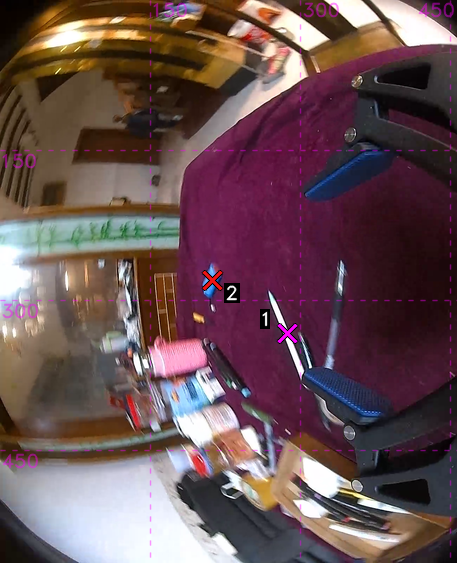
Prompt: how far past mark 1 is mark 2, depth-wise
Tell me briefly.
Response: Estimated 6.2 inches.

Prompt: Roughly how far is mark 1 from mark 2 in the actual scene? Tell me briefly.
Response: Approximately 8.5 inches.

